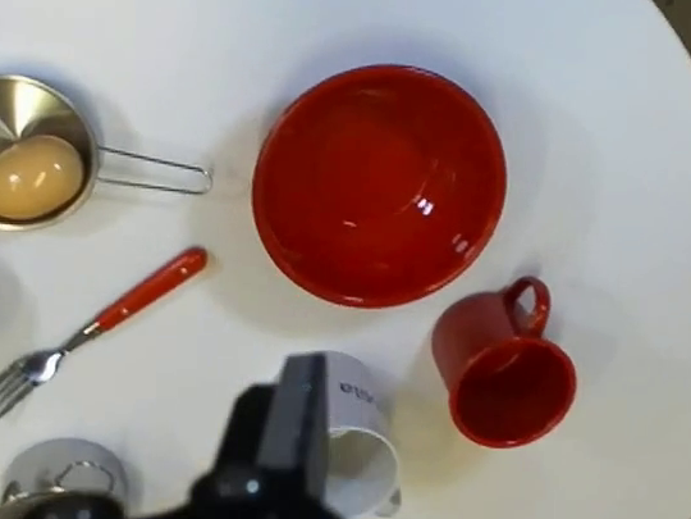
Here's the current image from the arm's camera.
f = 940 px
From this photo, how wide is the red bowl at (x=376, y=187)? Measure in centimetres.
16.1
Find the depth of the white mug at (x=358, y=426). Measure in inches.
24.7
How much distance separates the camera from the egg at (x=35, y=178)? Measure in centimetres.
56.2
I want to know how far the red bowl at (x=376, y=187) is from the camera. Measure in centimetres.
63.9
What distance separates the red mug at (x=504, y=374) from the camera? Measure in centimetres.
67.5
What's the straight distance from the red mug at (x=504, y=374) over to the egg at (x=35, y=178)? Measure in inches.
13.3
